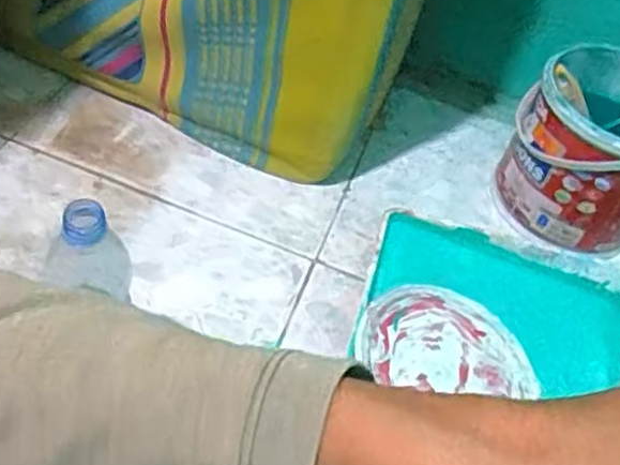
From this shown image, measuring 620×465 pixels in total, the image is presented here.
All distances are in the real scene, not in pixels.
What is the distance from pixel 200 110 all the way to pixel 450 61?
0.375 meters

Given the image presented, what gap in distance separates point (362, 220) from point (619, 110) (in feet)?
1.144

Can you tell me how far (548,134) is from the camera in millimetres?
807

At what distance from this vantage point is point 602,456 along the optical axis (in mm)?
165

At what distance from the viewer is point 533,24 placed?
0.956m

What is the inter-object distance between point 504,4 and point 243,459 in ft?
2.896

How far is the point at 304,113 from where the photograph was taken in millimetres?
814

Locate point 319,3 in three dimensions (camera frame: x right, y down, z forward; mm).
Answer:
(10, -239, 728)

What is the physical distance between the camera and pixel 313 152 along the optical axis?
32.57 inches

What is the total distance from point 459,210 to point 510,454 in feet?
2.473

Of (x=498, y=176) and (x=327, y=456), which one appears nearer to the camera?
(x=327, y=456)

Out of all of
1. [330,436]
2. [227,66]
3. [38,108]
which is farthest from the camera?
[38,108]

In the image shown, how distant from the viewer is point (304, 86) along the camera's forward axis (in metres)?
0.801

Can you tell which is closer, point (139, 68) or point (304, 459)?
point (304, 459)

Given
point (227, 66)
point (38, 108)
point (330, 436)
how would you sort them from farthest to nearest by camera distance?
1. point (38, 108)
2. point (227, 66)
3. point (330, 436)

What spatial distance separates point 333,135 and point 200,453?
634mm

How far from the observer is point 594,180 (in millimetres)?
791

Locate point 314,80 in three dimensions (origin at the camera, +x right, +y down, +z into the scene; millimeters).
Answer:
(4, -171, 790)

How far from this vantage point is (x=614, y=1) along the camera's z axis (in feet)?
2.963

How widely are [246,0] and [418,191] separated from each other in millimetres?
333

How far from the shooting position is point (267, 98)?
81.7cm

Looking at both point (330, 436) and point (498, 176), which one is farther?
point (498, 176)

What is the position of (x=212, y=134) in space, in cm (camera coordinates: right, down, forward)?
(-12.2, -12.3, 87.6)
